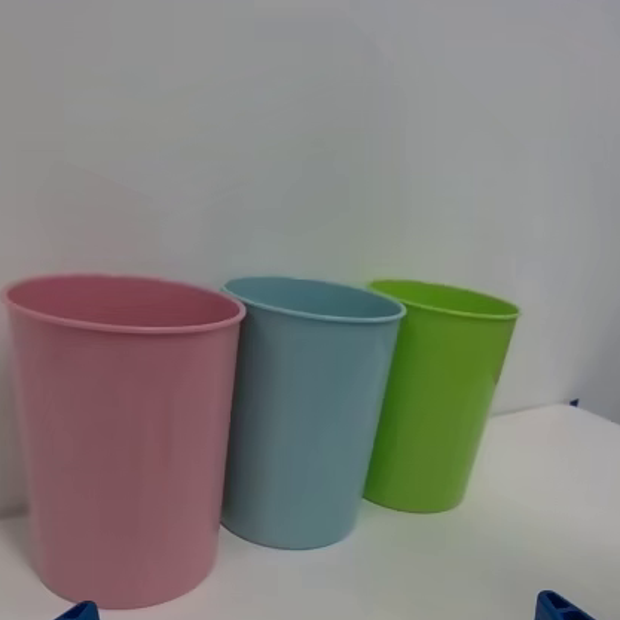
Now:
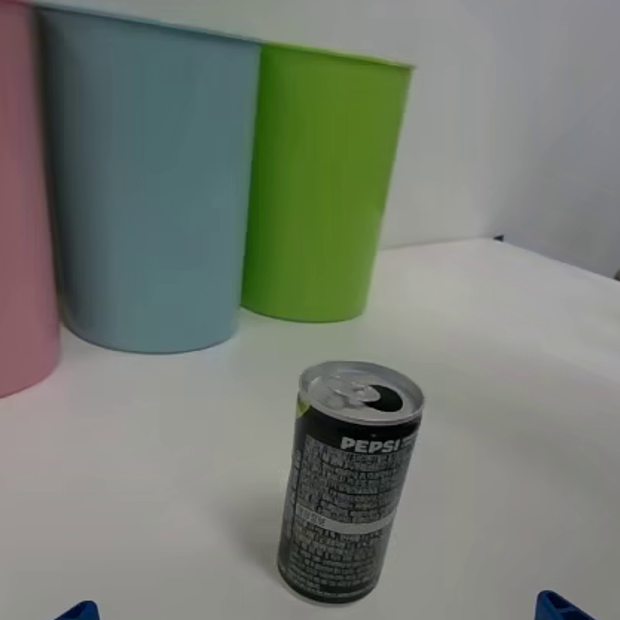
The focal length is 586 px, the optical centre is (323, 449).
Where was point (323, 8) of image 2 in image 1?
[437, 247]
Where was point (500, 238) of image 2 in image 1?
[576, 403]
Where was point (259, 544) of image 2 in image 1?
out of view
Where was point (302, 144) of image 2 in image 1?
[425, 377]
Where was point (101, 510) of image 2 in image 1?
out of view
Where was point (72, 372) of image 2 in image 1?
[228, 569]
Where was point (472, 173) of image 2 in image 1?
[553, 352]
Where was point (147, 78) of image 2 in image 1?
[319, 355]
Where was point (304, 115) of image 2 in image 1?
[428, 356]
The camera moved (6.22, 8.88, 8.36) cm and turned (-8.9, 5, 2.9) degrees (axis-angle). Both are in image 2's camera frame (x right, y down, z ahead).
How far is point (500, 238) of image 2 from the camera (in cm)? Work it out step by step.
Match in image 1: (576, 403)
Lens distortion: small
Without the rotation = (576, 403) rotated by (8.9, -5, -2.9) degrees = (518, 301)
Shift in y = 301 - 238 = 63 px
Pixels from centre = 301 - 449 = -148 px
Depth = (focal length * move down - pixels from centre * move ahead) / shift = (586 * 8.88 - (-148) * 8.36) / 63 = (5203.68 - (-1237.28)) / 63 = 6440.96 / 63 = 102.2 cm
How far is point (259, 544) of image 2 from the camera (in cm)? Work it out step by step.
Match in image 1: out of view, so can't triangulate
Estimated depth ~ 30.7 cm
